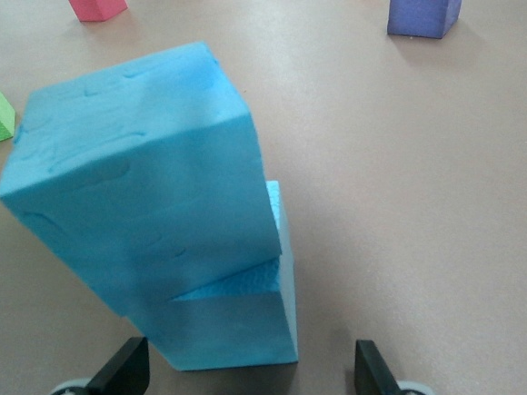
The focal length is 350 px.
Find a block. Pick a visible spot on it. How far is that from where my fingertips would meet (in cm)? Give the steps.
Where the fingertips would meet: at (255, 347), depth ≈ 16.4 cm
Block: at (134, 172), depth ≈ 9.1 cm
Forward = object depth − fingertip depth = 9.1 − 16.4 = -7.3 cm
Right of the fingertips ≈ -2.7 cm
Down from the fingertips ≈ -7.2 cm
Distance = √(forward² + right² + down²) = √((-7.3)² + (-2.7)² + (-7.2)²) = 10.6 cm
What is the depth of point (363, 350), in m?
0.136
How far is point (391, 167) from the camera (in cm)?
24.9
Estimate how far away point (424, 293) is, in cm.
18.3
